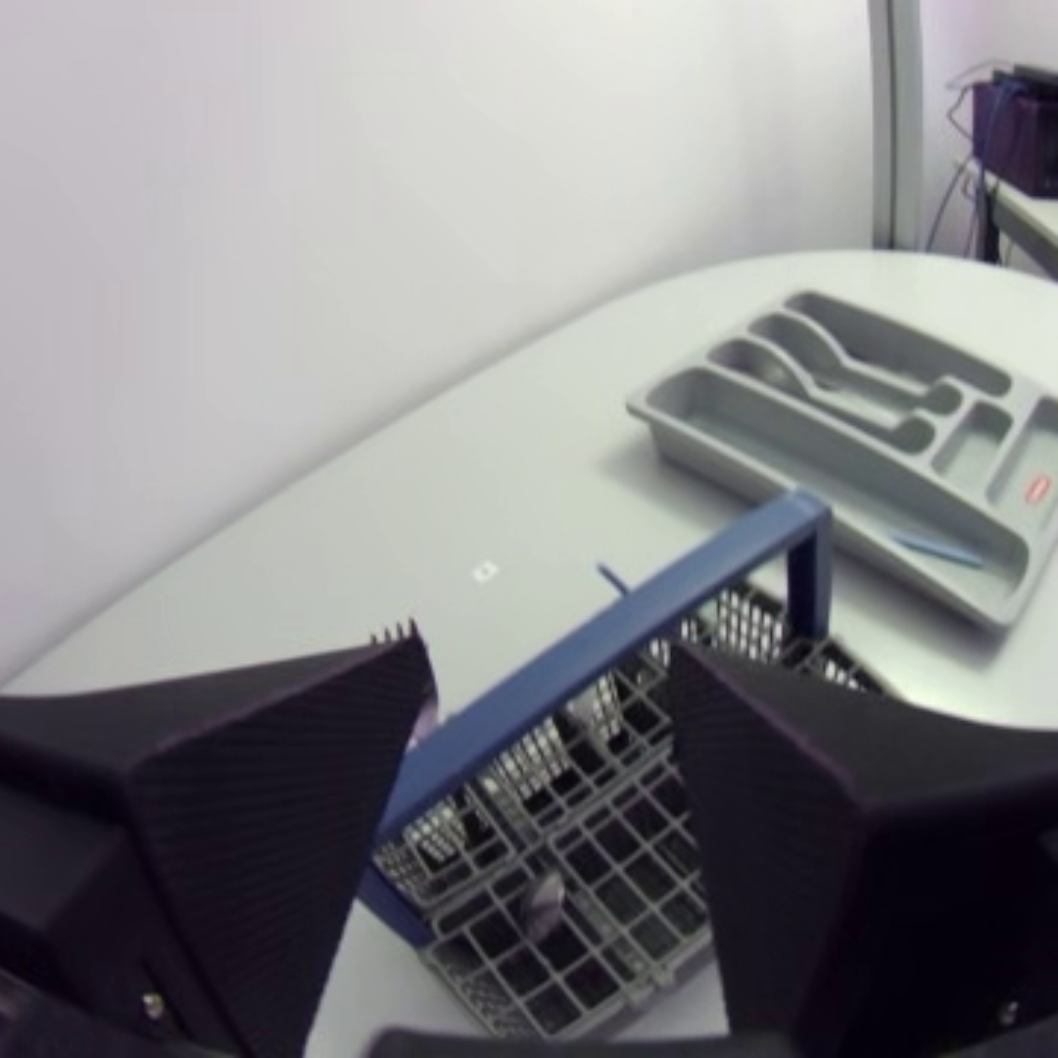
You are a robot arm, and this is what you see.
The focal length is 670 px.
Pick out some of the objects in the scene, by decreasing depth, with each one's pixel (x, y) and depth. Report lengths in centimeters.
- metal spoon: [774, 368], 60.8 cm
- blue dishwasher cutlery basket: [536, 850], 23.4 cm

